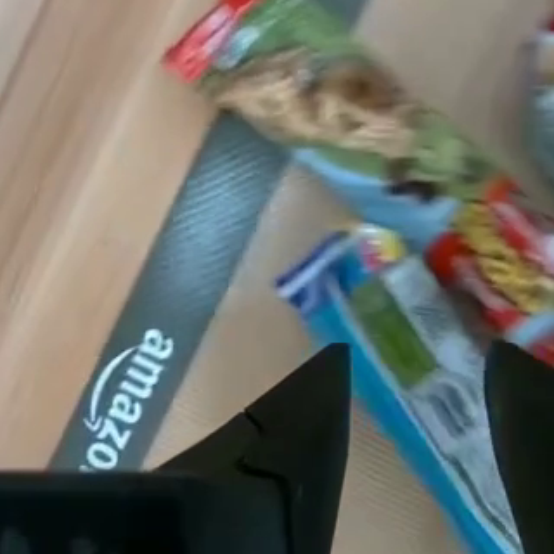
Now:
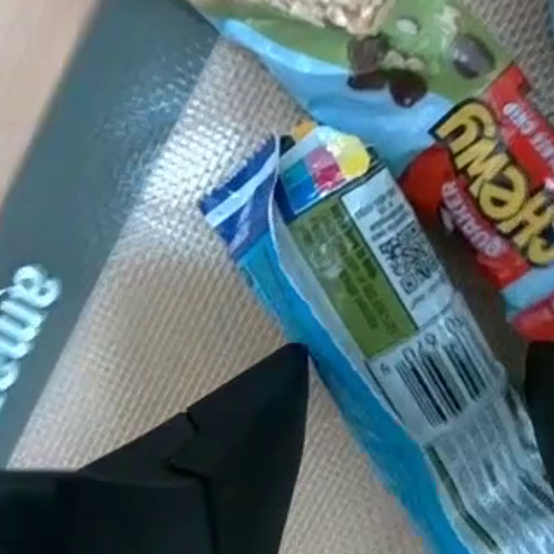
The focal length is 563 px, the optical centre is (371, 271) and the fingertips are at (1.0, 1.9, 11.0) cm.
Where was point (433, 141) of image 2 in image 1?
[447, 228]
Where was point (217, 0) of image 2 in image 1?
[289, 138]
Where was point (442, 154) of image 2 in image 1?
[454, 238]
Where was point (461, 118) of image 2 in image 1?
[467, 213]
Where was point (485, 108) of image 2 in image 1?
[485, 205]
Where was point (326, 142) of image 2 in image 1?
[372, 236]
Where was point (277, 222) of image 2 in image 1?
[336, 293]
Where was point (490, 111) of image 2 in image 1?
[489, 208]
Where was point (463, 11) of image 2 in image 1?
[466, 140]
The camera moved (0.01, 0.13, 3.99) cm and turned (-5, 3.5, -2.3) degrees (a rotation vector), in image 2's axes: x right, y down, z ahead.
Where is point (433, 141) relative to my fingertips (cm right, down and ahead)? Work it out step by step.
Match in image 1: (447, 228)
Lens distortion: small
Corrected for the turn = (447, 228) rotated by (5, -3.5, 2.3) degrees = (415, 181)
Disparity in y = 181 − 141 = 40 px
Pixels from centre = 181 − 271 = -90 px
Depth = (focal length × move down − pixels from centre × move ahead) / disparity = (563 × 0.13 − (-90) × 3.99) / 40 = (73.19 − (-359.1)) / 40 = 432.29 / 40 = 10.8 cm
Right of the camera = (x − centre x) × depth / focal length = (433 − 371) × 10.8 / 563 = 1.2 cm
Down from the camera = (y − centre y) × depth / focal length = (141 − 271) × 10.8 / 563 = -2.5 cm
Offset = (right, down, depth) − fingertips = (1.2, -2.5, 10.8) − (1.0, 1.9, 11.0) = (0.2, -4.4, -0.2) cm
Is that point where the fingertips would close? no
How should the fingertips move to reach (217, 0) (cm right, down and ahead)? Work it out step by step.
Match in image 1: (289, 138)
Lens distortion: small
Corrected for the turn = (289, 138) rotated by (5, -3.5, 2.3) degrees = (258, 79)
Disparity in y = 79 − 0 = 79 px
Pixels from centre = 79 − 271 = -192 px
Depth = (focal length × move down − pixels from centre × move ahead) / disparity = (563 × 0.13 − (-192) × 3.99) / 79 = (73.19 − (-766.08)) / 79 = 839.27 / 79 = 10.6 cm
Right of the camera = (x − centre x) × depth / focal length = (217 − 371) × 10.6 / 563 = -2.9 cm
Down from the camera = (y − centre y) × depth / focal length = (0 − 271) × 10.6 / 563 = -5.1 cm
Offset = (right, down, depth) − fingertips = (-2.9, -5.1, 10.6) − (1.0, 1.9, 11.0) = (-3.9, -7.0, -0.4) cm
Is that point where the fingertips would close? no
